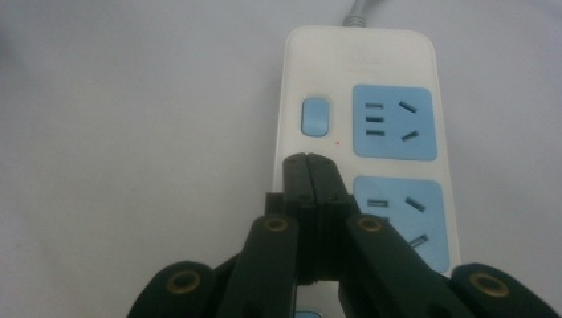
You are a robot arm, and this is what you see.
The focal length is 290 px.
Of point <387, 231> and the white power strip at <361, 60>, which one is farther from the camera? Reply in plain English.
Looking at the white power strip at <361, 60> and point <387, 231>, the one further back is the white power strip at <361, 60>.
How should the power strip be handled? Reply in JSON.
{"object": "power strip", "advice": "Keep it dry, press gently, and never push metal into the sockets."}
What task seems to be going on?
A gripper seems to be reaching toward a power strip, perhaps to press a switch.
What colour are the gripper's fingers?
The gripper's fingers are black.
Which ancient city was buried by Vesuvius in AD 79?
Pompeii
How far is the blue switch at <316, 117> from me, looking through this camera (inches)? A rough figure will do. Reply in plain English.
The z-distance from the camera to the blue switch at <316, 117> is 5 inches.
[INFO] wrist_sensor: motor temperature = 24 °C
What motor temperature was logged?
24 °C
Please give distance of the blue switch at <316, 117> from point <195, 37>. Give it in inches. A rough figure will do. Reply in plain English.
In the real scene, the blue switch at <316, 117> and point <195, 37> are separated by 4 inches, point to point.
